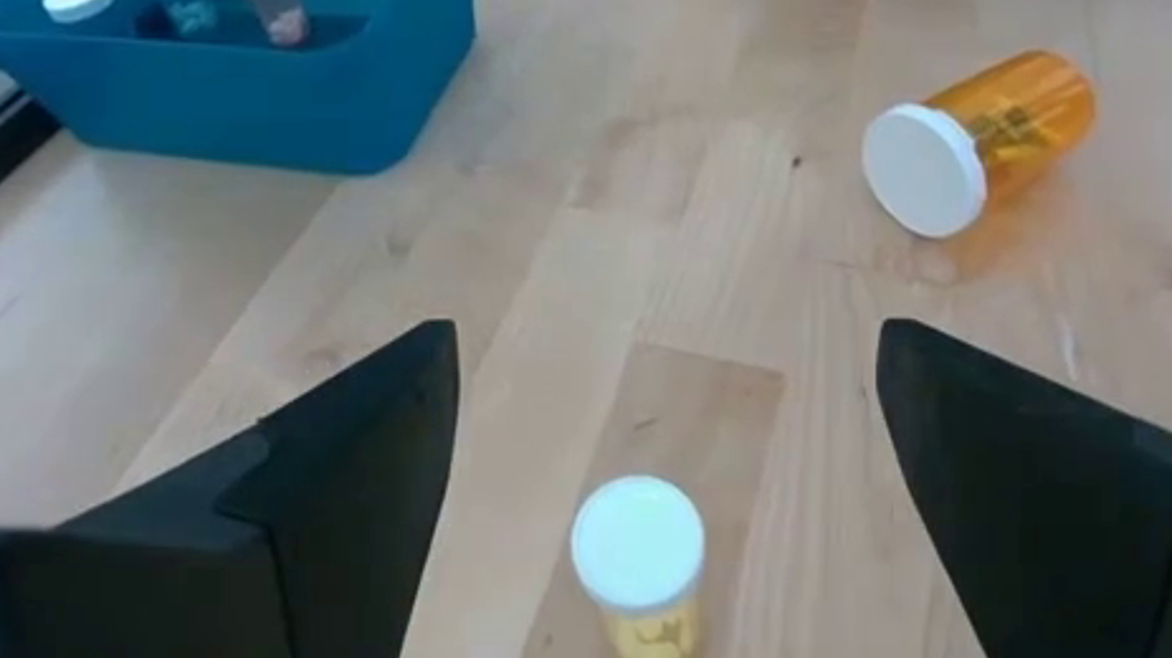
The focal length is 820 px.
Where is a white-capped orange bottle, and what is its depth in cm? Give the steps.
Location: (634, 563)
Opposite edges: (575, 569), (702, 569)
Apparent size = 702 - 575 = 127 px
Physical size ≈ 2.4 cm
Distance from the camera = focal length · physical size / apparent size = 820 · 2.4 / 127 = 15.5 cm
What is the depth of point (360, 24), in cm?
40.8
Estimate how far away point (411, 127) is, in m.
0.34
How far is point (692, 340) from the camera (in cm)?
26.2
